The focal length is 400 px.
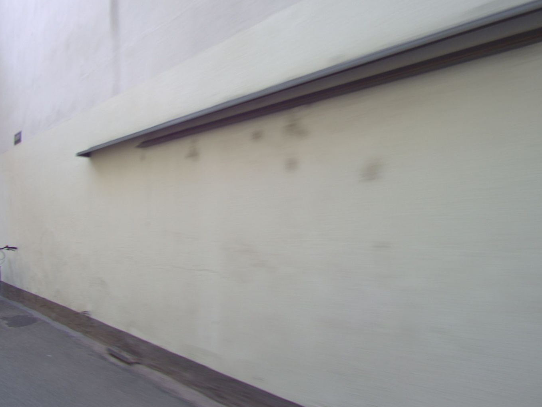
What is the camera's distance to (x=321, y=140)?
257 cm

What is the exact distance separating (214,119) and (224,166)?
388 millimetres

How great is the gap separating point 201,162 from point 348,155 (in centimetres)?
142

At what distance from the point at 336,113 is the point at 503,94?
0.88 metres

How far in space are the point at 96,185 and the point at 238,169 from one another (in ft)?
8.42

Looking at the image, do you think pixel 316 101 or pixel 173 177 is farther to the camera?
pixel 173 177

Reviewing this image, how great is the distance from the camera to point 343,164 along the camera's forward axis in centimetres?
244

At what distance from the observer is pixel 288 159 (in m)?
2.71

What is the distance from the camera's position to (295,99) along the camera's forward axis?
2611mm

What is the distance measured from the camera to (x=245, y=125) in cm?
303

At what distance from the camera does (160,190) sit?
378 centimetres

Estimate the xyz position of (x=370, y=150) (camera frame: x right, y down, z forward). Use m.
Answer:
(0.57, -0.30, 2.32)

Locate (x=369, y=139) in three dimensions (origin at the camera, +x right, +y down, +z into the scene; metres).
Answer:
(0.56, -0.36, 2.33)

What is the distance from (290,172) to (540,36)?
1.47 m

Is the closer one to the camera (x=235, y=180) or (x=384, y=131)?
(x=384, y=131)

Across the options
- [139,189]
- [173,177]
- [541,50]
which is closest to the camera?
[541,50]

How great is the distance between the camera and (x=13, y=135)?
24.5ft

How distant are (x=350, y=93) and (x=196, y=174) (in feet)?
5.03

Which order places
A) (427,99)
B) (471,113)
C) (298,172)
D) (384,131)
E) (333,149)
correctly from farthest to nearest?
(298,172)
(333,149)
(384,131)
(427,99)
(471,113)

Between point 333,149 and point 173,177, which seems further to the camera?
point 173,177

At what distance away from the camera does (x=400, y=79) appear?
86.3 inches

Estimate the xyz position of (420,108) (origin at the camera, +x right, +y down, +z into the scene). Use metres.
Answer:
(0.78, -0.48, 2.14)

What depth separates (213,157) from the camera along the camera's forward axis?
329cm
